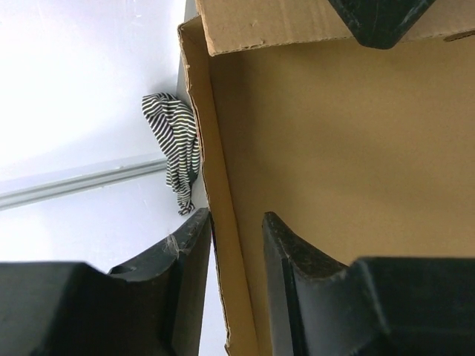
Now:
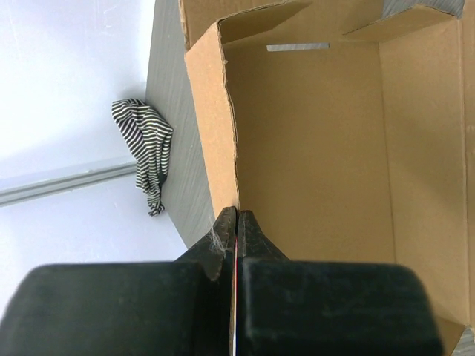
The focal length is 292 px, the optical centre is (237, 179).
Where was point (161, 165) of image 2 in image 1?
[192, 163]
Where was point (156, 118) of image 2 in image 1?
[188, 113]
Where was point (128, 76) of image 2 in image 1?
[160, 68]
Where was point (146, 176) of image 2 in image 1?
[176, 175]
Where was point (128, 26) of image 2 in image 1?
[159, 14]
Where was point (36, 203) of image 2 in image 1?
[69, 199]
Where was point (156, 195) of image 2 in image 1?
[187, 194]
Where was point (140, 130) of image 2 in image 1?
[171, 126]
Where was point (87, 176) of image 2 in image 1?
[118, 172]
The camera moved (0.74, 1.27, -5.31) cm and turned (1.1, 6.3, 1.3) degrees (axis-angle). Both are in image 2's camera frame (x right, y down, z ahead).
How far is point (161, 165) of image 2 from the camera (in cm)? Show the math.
Match in image 1: (192, 163)
Lens distortion: small
Without the rotation = (192, 163) rotated by (-1.1, -6.3, -1.3) degrees = (158, 170)
Parallax in y = 170 - 165 = 5 px, too small to triangulate
Depth ≈ 69.6 cm
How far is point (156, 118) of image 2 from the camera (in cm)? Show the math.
Match in image 1: (188, 113)
Lens distortion: small
Without the rotation = (188, 113) rotated by (-1.1, -6.3, -1.3) degrees = (153, 119)
Parallax in x = 153 - 156 = -3 px, too small to triangulate
Depth ≈ 64.3 cm
